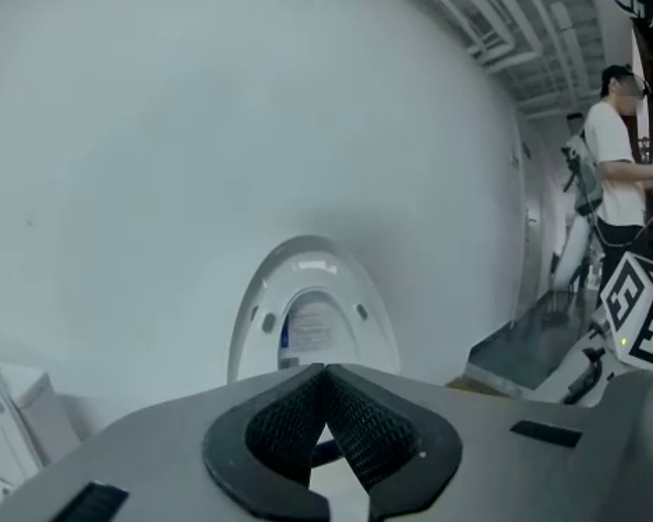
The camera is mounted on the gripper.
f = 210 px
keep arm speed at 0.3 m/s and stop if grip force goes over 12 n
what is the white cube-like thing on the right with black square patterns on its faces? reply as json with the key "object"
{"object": "marker cube"}
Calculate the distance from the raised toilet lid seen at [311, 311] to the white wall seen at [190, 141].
approx. 50.6 cm
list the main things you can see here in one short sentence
there's a toilet seat, a wall, a person in a cap, a patterned cube, ceiling pipes and a dark gripper.
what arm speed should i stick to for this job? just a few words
0.3 m/s
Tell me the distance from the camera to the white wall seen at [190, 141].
approx. 40.3 cm
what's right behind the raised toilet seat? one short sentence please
a plain white wall is right behind it.
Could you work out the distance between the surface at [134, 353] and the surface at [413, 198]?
approx. 97.0 cm
